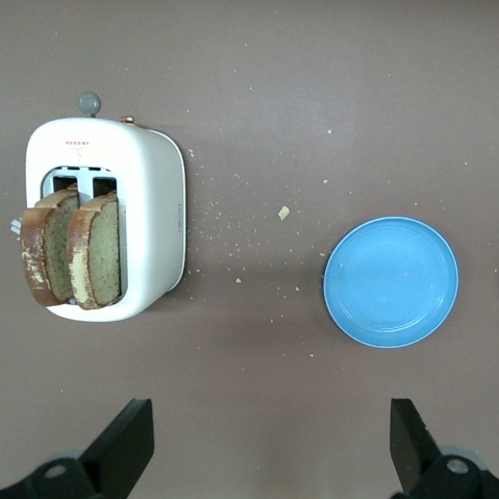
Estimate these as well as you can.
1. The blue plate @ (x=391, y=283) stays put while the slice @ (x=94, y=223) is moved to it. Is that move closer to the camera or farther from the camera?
Farther
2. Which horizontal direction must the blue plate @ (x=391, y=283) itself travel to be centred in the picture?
Left
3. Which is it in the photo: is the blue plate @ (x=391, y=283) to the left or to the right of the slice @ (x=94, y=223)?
Right
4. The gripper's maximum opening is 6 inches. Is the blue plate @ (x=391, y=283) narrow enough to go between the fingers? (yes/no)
No
